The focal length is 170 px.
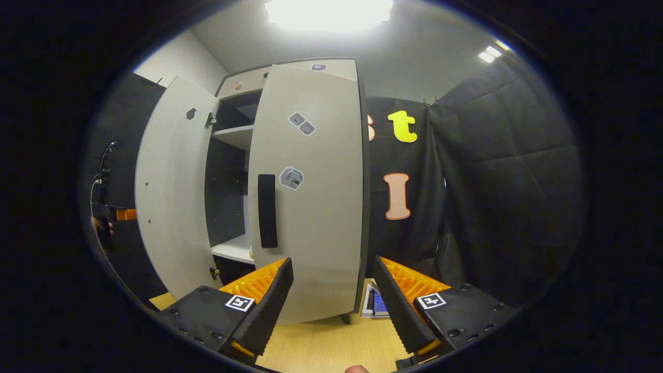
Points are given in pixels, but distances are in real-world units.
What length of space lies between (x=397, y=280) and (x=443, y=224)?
42.88 inches

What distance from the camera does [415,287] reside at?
85 mm

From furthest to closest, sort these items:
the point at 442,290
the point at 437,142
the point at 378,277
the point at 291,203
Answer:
1. the point at 437,142
2. the point at 291,203
3. the point at 378,277
4. the point at 442,290

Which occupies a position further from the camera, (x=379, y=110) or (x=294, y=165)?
(x=379, y=110)

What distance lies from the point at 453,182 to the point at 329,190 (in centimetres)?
87.6

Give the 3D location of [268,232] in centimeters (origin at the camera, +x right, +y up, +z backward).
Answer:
(-13.6, -10.4, -32.6)

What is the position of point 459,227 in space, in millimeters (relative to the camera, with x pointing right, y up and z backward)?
(777, -259, -774)

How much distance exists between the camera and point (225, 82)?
1.288 feet

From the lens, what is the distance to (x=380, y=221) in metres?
0.982

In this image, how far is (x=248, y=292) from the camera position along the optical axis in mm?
79

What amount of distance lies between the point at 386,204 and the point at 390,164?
287 mm

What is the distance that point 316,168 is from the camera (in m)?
0.377

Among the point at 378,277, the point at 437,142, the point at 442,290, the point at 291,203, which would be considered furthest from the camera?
the point at 437,142

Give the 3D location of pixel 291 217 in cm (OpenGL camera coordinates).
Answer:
(-9.1, -7.0, -36.1)

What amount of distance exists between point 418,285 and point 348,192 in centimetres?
31.5

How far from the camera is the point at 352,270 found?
0.396 metres

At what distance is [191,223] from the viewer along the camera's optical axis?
345 millimetres

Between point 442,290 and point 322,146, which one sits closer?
point 442,290

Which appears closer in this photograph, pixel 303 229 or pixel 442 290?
pixel 442 290

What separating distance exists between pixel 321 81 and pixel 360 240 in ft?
1.691

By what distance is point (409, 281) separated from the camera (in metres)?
0.093

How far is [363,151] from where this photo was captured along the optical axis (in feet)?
1.303

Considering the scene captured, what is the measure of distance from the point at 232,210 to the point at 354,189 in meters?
0.516
